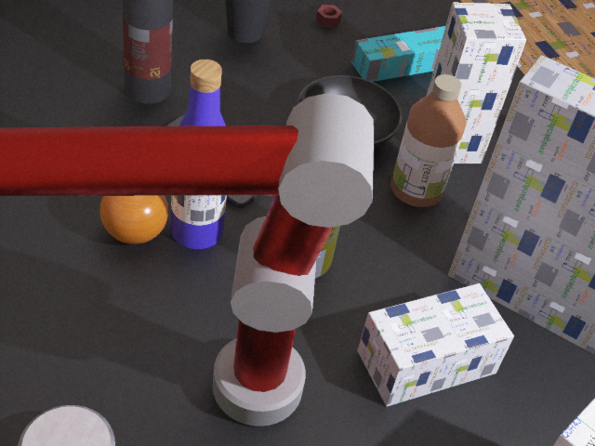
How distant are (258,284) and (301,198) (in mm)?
108

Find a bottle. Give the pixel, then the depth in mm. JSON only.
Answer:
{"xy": [429, 145], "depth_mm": 1064}

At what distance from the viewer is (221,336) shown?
97.4 cm

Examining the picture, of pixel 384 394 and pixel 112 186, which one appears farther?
pixel 384 394

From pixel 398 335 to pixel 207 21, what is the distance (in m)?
0.624

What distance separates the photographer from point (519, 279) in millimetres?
1008

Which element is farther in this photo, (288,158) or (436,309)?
(436,309)

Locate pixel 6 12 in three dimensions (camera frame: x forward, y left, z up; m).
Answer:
(1.299, 0.404, 0.292)

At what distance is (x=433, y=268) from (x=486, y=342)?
16.6 centimetres

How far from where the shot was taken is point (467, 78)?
3.581 ft

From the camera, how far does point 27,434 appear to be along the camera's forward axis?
0.835 m

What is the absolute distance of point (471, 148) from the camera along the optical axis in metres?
1.179

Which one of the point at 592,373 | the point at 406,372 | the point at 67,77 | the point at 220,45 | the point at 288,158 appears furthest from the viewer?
the point at 220,45

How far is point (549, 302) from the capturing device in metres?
1.004

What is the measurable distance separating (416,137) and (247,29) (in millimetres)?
351

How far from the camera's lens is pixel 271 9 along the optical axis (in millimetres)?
1378

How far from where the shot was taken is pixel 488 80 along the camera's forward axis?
109.8cm

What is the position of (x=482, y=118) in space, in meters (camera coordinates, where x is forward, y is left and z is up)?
(1.142, -0.225, 0.128)
